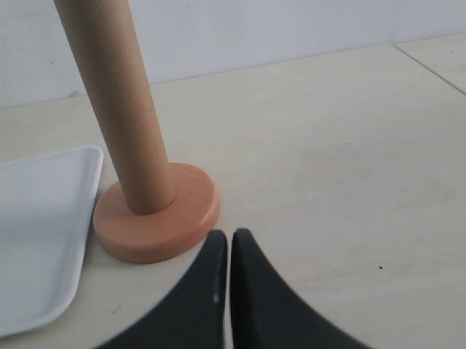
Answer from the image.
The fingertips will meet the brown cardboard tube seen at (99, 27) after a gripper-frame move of 8.8 cm to the left, 7.1 cm up and 16.2 cm forward.
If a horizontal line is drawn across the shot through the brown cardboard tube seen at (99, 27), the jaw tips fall below it.
